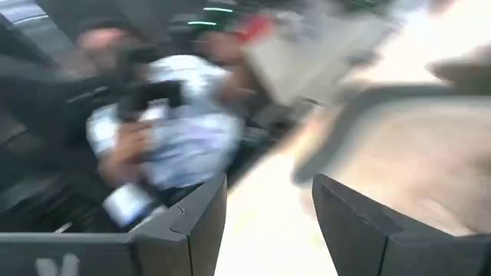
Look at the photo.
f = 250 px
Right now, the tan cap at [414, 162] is 0.23 meters from the gripper tips.
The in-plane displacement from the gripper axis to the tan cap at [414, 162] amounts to 0.17 meters right and 0.06 meters down.
